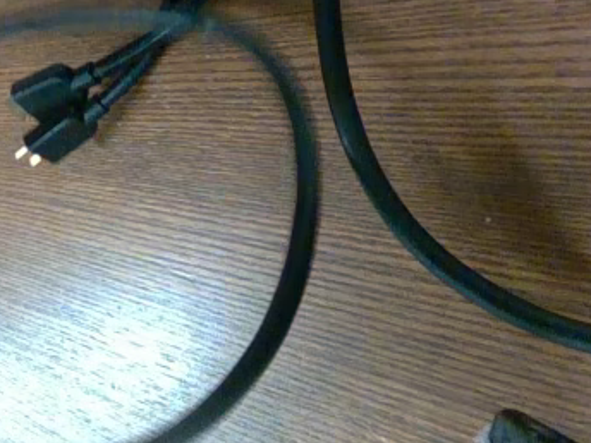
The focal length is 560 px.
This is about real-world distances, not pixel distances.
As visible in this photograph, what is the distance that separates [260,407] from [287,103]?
0.09 meters

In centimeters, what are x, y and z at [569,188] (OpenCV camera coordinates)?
(5.5, -0.7, 12.2)

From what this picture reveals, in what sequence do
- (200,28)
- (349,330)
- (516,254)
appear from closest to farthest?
(516,254)
(349,330)
(200,28)

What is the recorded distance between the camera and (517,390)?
12.8cm

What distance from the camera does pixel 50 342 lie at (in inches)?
8.36

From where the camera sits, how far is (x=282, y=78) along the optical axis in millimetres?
154

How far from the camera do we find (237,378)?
0.544ft

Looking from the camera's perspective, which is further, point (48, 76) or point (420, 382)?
point (48, 76)

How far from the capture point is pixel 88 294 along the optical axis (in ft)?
0.65

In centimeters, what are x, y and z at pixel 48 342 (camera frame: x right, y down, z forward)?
(-9.9, 4.9, 21.2)

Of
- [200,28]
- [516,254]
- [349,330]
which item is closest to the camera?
[516,254]

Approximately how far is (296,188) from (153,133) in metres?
0.06

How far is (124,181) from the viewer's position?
187 mm

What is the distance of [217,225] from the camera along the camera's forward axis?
0.17 m

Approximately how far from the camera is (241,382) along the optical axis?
0.542 feet

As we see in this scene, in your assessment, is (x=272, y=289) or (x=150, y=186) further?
(x=150, y=186)

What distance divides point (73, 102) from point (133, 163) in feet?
0.10

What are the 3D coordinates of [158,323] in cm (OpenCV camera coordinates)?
(-4.6, 3.4, 18.1)

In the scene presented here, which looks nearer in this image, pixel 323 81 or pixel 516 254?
pixel 516 254

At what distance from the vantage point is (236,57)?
16.1cm

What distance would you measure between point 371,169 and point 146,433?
119 millimetres
